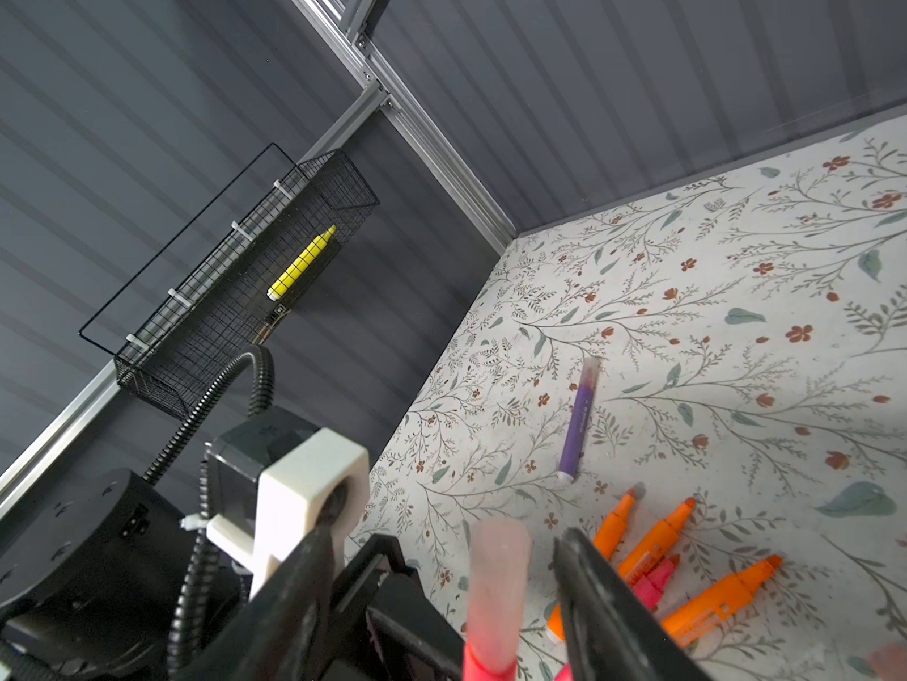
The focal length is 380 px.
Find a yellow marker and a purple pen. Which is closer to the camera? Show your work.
Yellow marker: pixel (298, 269), depth ≈ 48.9 cm
Purple pen: pixel (576, 431), depth ≈ 37.7 cm
Depths: 37.7 < 48.9
Closer to the camera: purple pen
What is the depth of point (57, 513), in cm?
16.8
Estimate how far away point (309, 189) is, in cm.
63.5
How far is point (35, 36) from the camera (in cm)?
47.2
